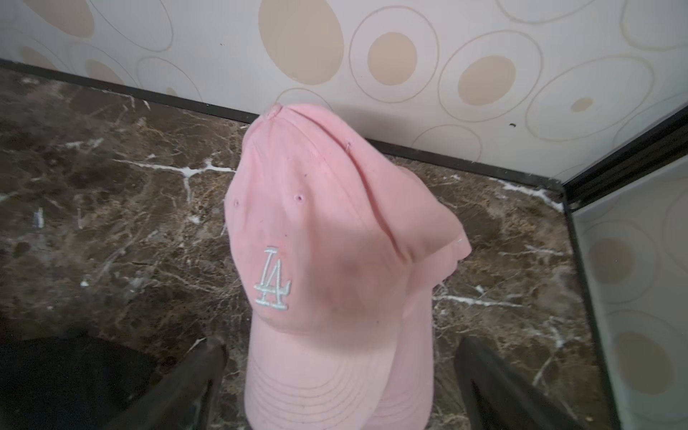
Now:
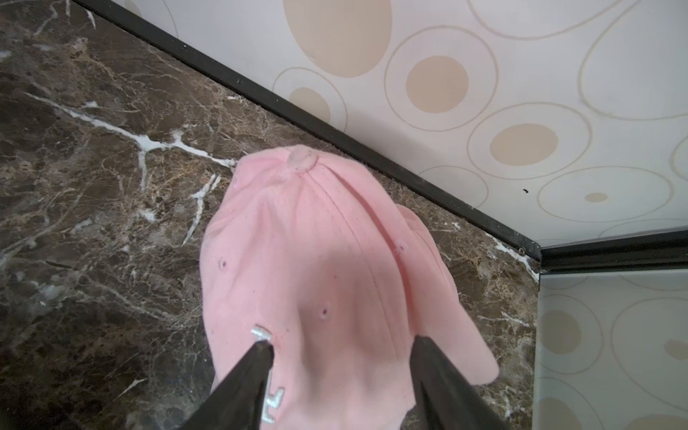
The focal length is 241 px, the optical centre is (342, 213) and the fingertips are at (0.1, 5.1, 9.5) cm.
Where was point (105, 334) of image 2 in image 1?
[173, 307]
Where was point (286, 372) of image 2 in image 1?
[290, 267]
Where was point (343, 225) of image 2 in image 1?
[301, 136]
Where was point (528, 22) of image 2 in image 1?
out of view
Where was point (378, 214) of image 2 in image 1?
[327, 126]
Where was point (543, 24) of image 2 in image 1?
out of view
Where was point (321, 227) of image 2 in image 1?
[286, 142]
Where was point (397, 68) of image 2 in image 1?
[357, 58]
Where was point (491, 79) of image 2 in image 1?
[430, 35]
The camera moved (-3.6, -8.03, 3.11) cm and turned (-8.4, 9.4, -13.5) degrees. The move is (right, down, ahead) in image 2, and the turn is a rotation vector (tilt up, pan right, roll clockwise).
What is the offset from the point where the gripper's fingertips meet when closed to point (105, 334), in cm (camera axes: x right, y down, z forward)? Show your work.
Match in image 1: (173, 307)
Lens distortion: small
Without the rotation = (173, 307) rotated by (8.4, -9.4, 13.5) degrees = (98, 229)
Shift in y = 229 − 334 = -105 px
Pixels from centre = 229 − 213 = 16 px
Depth = (focal length × move down − pixels from centre × move ahead) ÷ shift = (241 × (-8.03) − 16 × 3.11) ÷ (-105) = (-1935.23 − 49.76) ÷ (-105) = -1984.99 ÷ (-105) = 18.9 cm
Right of the camera ≈ -18.7 cm
Down from the camera ≈ 8.9 cm
From the fingertips = (right, down, depth) − fingertips = (-18.7, 8.9, 18.9) − (0.1, 5.1, 9.5) = (-18.8, 3.8, 9.4) cm
Would the fingertips close on that exact spot? no
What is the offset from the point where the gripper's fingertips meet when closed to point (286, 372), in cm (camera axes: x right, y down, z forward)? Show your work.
Match in image 1: (290, 267)
Lens distortion: small
Without the rotation = (290, 267) rotated by (8.4, -9.4, 13.5) degrees = (241, 214)
Shift in y = 214 − 372 = -158 px
Pixels from centre = 214 − 213 = 1 px
Depth = (focal length × move down − pixels from centre × move ahead) ÷ shift = (241 × (-8.03) − 1 × 3.11) ÷ (-158) = (-1935.23 − 3.11) ÷ (-158) = -1938.34 ÷ (-158) = 12.3 cm
Right of the camera ≈ -2.9 cm
Down from the camera ≈ 7.6 cm
From the fingertips = (right, down, depth) − fingertips = (-2.9, 7.6, 12.3) − (0.1, 5.1, 9.5) = (-3.0, 2.5, 2.8) cm
Would the fingertips close on that exact spot? no
